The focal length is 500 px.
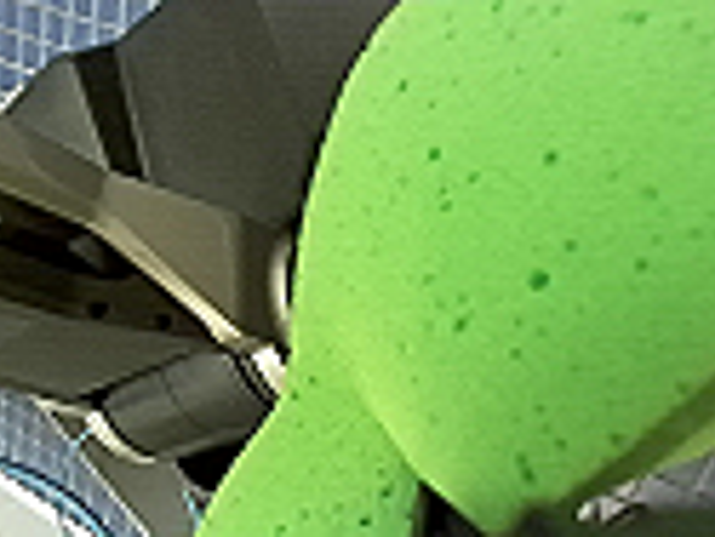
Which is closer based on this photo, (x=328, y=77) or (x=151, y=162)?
(x=328, y=77)

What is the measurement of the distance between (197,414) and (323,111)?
0.21 m

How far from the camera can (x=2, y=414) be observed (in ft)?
3.59

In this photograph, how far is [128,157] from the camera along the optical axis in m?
0.46

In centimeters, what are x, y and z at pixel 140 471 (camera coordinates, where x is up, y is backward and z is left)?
(-18.6, -46.5, 19.9)

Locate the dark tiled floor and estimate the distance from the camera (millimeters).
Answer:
[2, 37], 865 millimeters

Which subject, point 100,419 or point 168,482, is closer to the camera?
point 100,419

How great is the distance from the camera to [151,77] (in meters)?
0.47

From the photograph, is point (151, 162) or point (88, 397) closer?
point (88, 397)

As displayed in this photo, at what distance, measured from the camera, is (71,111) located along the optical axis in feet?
1.50

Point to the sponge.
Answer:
(557,248)

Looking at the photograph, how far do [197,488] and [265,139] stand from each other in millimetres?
281

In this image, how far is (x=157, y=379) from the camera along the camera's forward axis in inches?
11.99

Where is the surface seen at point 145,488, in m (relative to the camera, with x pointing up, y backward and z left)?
(-0.202, -0.463, 0.193)

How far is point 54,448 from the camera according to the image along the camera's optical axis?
105.0 centimetres

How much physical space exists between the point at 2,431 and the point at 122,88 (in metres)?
0.98

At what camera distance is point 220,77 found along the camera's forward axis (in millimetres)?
423

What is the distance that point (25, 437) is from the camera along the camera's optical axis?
107.8 centimetres

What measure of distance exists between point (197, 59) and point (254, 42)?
2.55 inches
